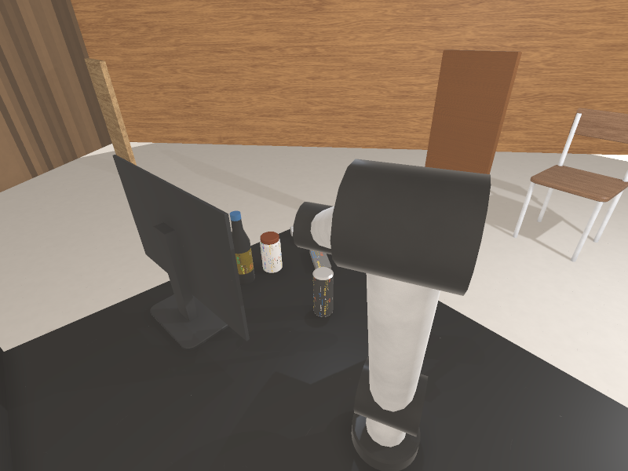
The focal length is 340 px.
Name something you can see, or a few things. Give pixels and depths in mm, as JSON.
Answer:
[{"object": "can", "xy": [323, 291], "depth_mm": 860}, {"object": "box", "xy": [319, 259], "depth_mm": 1105}, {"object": "monitor", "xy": [187, 257], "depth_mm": 785}, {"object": "jar", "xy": [271, 252], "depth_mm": 1032}]

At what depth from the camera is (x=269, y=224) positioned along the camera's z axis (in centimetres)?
271.1

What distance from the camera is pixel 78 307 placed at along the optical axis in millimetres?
1921

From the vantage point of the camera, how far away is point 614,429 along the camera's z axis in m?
0.65

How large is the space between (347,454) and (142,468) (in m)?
0.37

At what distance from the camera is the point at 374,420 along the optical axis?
0.55 metres

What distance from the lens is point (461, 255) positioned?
0.23 metres

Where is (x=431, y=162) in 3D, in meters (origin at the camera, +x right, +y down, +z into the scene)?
(0.717, -0.449, 2.062)

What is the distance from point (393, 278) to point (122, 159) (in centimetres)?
81.2

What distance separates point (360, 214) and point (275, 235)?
0.81 m

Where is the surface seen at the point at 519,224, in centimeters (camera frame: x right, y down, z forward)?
(146.7, -7.6, 241.1)

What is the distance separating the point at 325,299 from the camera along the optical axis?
0.87 metres

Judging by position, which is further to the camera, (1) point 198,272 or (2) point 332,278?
(2) point 332,278

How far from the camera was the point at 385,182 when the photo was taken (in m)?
0.25

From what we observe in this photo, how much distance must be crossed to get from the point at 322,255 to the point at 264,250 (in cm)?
20.2

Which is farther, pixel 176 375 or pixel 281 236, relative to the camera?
pixel 281 236

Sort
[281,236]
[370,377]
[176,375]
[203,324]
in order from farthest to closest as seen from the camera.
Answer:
[281,236]
[203,324]
[176,375]
[370,377]

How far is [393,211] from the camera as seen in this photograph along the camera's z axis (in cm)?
23.9
